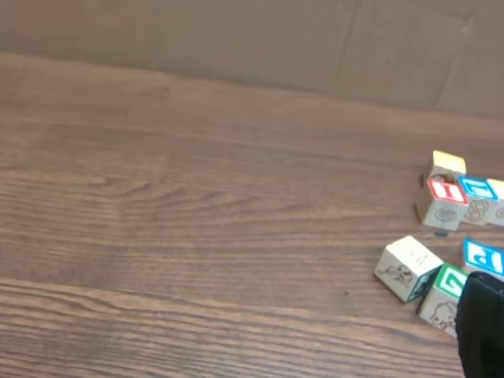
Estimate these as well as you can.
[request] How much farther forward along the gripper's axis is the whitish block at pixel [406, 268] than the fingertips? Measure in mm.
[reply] approx. 168 millimeters
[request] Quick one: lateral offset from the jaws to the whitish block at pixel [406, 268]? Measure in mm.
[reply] 132 millimeters to the right
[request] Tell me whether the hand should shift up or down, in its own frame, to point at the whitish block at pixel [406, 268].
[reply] down
